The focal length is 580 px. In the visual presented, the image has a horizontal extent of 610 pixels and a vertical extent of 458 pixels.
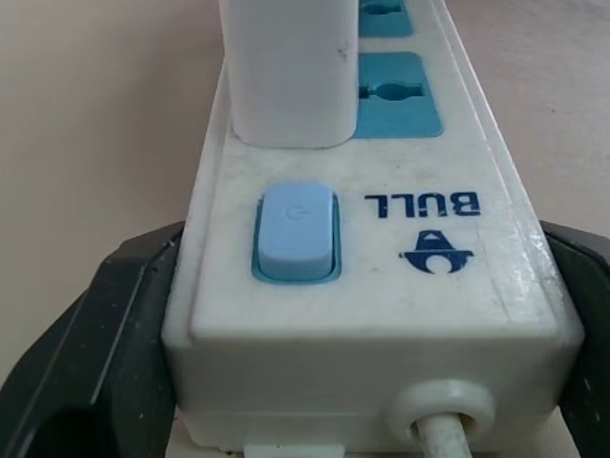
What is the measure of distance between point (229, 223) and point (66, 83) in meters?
0.133

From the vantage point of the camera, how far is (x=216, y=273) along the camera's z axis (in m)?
0.083

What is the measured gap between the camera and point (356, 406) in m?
0.086

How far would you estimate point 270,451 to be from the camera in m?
0.095

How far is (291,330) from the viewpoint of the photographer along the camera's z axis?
7.7 cm

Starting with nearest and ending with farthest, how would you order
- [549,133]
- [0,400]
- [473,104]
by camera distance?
[0,400] < [473,104] < [549,133]

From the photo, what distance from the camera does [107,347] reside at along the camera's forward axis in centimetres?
6.6

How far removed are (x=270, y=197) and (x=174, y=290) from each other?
2.0 centimetres

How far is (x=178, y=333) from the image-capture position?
3.08 inches

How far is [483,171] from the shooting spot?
0.097 meters

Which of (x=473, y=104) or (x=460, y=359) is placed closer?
(x=460, y=359)

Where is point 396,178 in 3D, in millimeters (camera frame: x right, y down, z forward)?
(15, -9, 97)

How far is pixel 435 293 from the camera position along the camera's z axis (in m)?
0.080

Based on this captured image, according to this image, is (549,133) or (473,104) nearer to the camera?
(473,104)

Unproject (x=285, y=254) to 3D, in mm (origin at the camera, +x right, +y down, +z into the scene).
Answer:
(-3, 3, 81)

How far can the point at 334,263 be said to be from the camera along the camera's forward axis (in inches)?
3.30

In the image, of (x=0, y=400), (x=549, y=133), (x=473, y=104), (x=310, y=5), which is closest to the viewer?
(x=0, y=400)

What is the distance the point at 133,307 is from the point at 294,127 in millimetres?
44

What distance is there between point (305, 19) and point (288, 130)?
0.069 feet

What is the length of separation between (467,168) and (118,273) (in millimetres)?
59

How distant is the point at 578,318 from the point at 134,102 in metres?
0.146

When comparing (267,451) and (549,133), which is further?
(549,133)

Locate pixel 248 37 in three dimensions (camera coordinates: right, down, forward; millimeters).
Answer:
(-9, -31, 90)
